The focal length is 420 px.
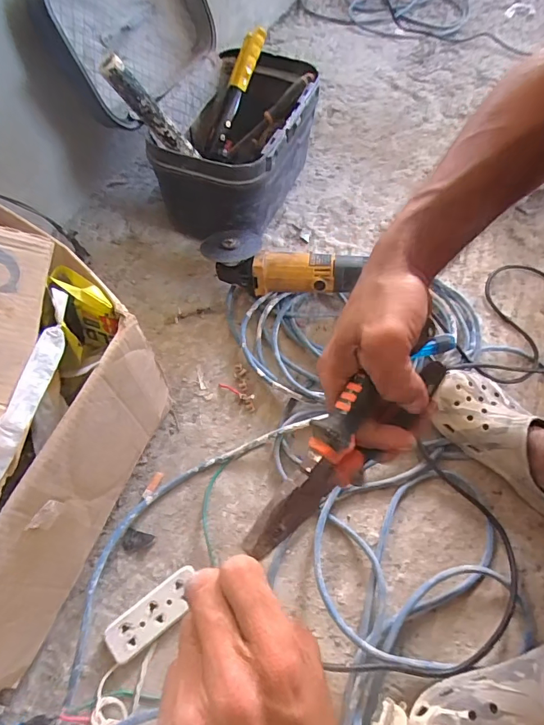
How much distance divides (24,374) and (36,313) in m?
0.062

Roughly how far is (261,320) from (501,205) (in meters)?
0.404

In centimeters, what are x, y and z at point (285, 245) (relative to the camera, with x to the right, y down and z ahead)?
(2.4, -21.6, 78.1)

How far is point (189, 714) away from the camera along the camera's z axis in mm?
175

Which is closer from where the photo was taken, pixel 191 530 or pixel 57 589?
pixel 57 589

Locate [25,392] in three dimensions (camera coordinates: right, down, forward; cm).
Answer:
(-20.7, 2.5, 35.4)

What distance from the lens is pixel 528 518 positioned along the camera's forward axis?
542 mm

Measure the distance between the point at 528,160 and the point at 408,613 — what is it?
464 millimetres

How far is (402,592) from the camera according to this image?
49.5cm

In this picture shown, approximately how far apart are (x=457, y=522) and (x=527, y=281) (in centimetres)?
45.3

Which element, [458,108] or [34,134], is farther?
[458,108]

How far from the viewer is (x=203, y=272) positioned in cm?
74.1

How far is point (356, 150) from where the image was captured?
913mm

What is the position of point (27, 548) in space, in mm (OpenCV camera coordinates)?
(-212, 161, 366)

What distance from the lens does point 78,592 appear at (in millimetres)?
486

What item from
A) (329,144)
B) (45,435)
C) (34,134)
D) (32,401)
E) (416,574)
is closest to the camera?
(32,401)

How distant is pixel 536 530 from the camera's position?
53.3 cm

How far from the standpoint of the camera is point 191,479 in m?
0.554

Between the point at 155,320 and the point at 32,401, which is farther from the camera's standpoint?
the point at 155,320

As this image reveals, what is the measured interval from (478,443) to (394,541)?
0.167 metres

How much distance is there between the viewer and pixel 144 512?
53.1 cm

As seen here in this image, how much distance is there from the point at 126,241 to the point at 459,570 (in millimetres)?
727

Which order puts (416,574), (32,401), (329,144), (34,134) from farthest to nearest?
(329,144), (34,134), (416,574), (32,401)
